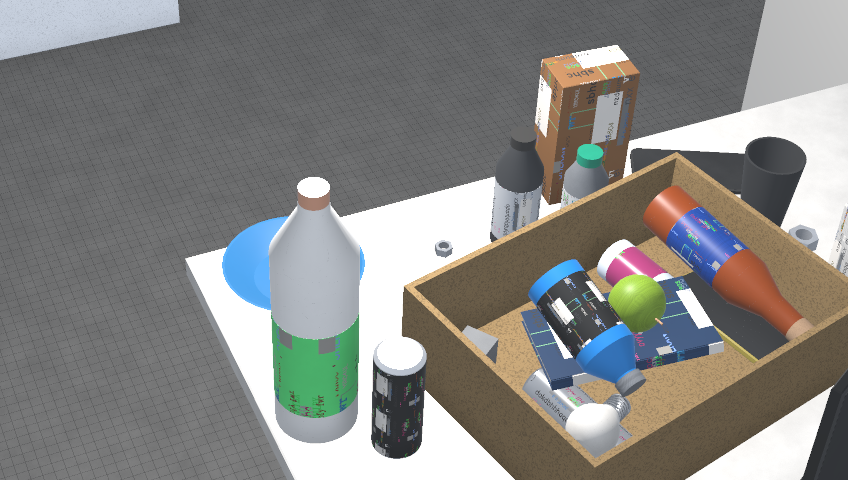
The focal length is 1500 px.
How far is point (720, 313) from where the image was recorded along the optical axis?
1655 mm

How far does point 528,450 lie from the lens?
149.5 cm

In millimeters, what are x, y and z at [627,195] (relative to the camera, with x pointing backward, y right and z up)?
(-1737, 235, 51)

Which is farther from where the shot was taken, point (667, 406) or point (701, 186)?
point (701, 186)

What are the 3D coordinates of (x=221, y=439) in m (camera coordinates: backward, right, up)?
(-2.412, -0.325, -0.320)

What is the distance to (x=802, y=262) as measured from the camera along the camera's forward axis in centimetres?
165.1

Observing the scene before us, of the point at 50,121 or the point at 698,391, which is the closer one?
the point at 698,391

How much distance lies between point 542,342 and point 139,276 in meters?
1.261

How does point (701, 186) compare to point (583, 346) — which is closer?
point (583, 346)

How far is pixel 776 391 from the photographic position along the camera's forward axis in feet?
5.148

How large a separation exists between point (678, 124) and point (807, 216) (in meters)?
1.232

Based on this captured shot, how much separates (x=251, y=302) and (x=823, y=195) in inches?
29.32

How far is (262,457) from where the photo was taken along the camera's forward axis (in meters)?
2.388

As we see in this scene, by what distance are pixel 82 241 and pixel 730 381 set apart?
1571mm

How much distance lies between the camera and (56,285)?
266.2 cm

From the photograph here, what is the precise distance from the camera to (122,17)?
3.218m

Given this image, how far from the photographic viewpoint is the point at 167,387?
2491mm
